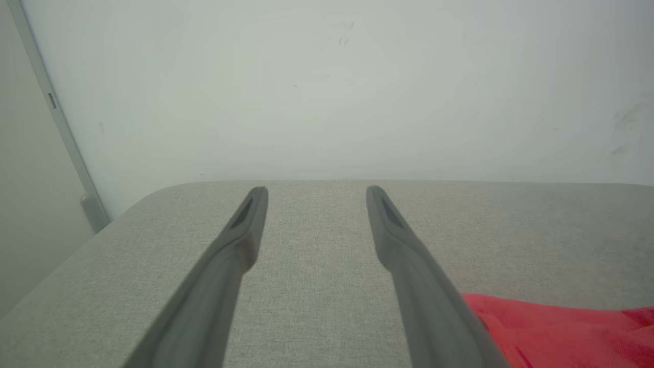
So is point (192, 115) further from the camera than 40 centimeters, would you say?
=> yes
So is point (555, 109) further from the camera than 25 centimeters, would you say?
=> yes
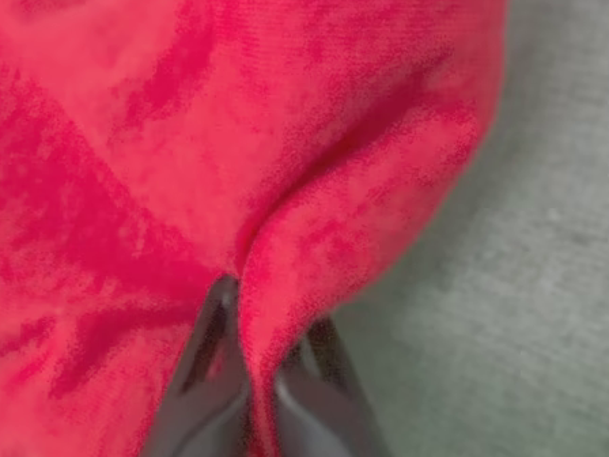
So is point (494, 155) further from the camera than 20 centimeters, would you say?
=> no
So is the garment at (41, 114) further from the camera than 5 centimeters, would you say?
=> yes
